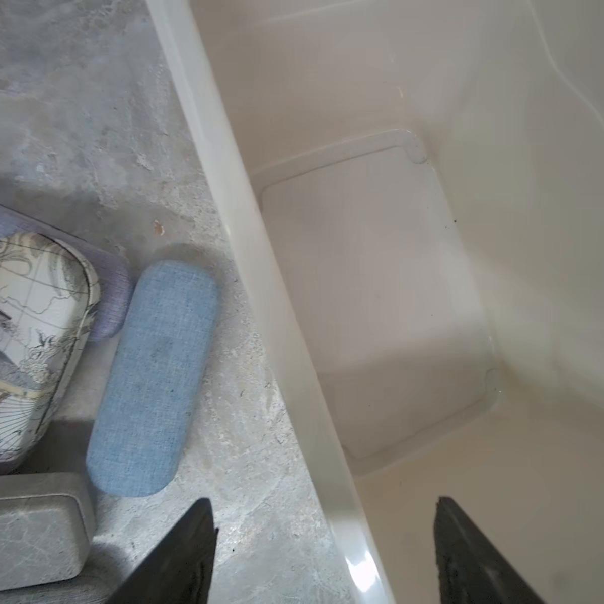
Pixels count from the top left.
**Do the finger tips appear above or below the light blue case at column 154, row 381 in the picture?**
below

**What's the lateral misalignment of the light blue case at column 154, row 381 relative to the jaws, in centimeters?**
left: 11.6 centimeters

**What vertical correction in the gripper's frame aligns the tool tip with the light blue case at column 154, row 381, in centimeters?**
down: 5.3 centimeters

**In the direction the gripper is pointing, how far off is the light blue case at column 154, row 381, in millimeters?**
129 millimeters

